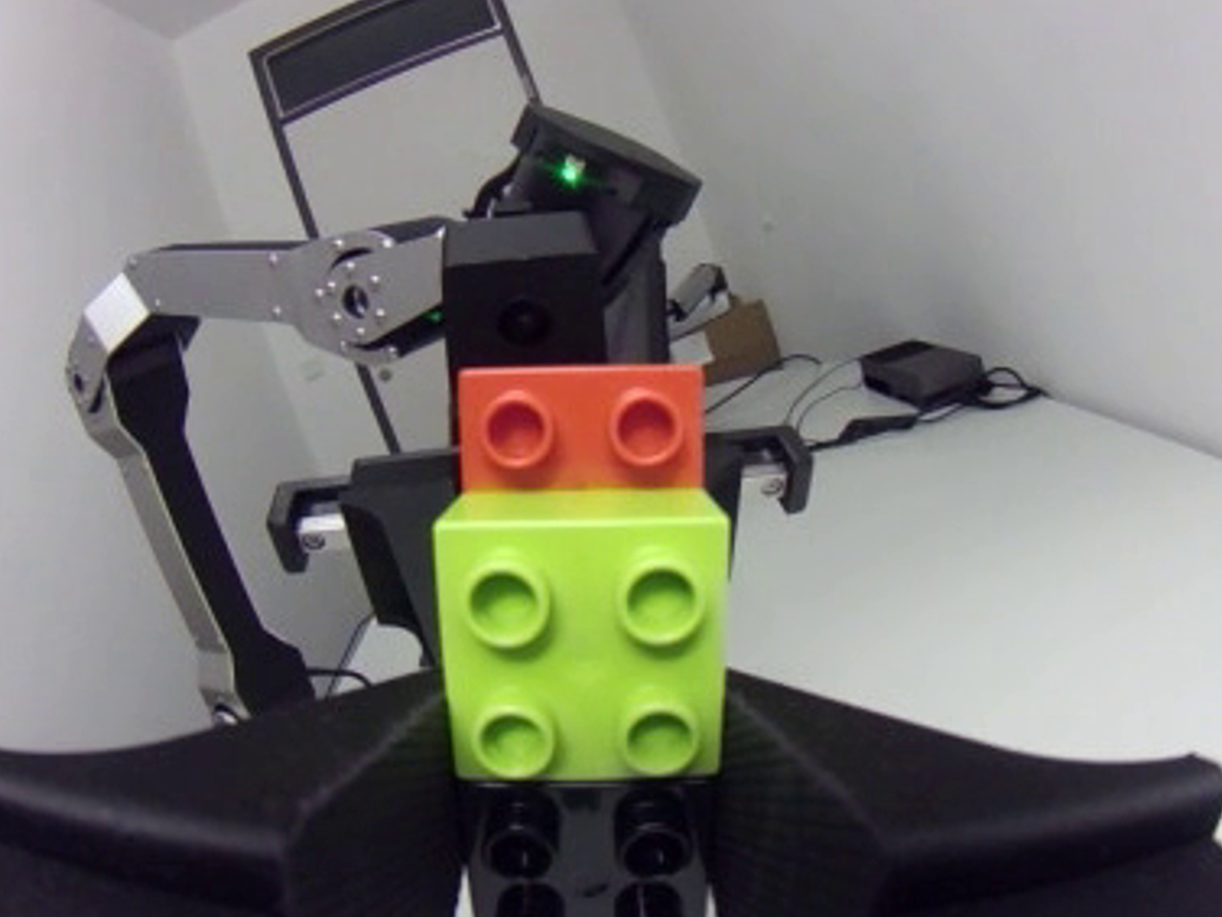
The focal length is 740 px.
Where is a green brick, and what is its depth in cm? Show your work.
Position in the image: (580, 573)
Endpoints: (443, 634), (723, 634)
Size in the image = 723 - 443 = 280 px
True size ≈ 3.3 cm
Distance = focal length * true size / size in the image = 740 * 3.3 / 280 = 8.7 cm
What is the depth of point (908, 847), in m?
0.04
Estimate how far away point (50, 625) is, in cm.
120.9
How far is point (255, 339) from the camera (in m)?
2.66
